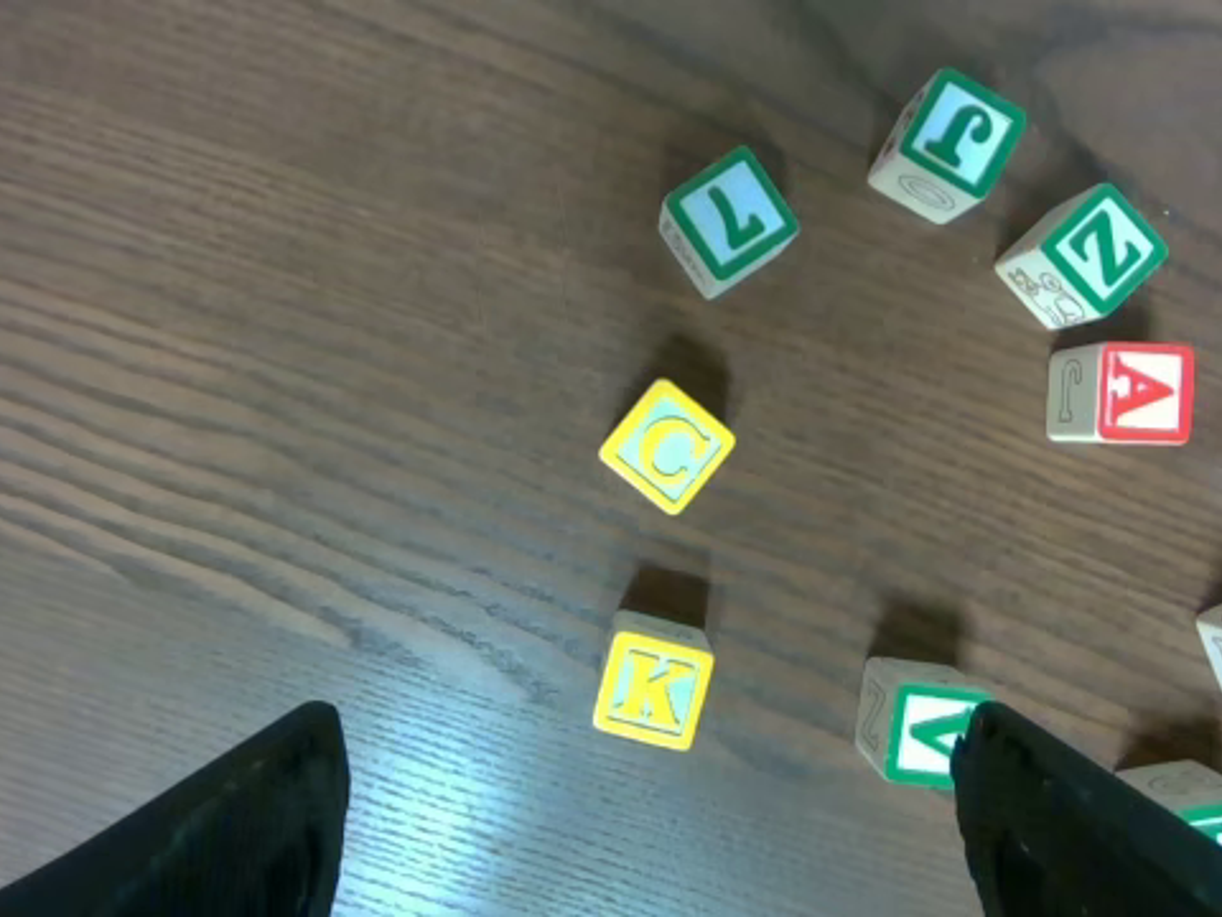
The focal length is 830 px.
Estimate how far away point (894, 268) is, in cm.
27.4
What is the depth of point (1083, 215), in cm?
24.5
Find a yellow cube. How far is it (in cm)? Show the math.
Pixel: (670, 444)
Edge pixels: (635, 487), (698, 408)
Span in the image = sqrt((698 - 635)**2 + (487 - 408)**2) = 101 px
Real span ~ 3.0 cm
Depth = focal length * real span / span in the image = 830 * 3.0 / 101 = 24.7 cm
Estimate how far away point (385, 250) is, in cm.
26.7
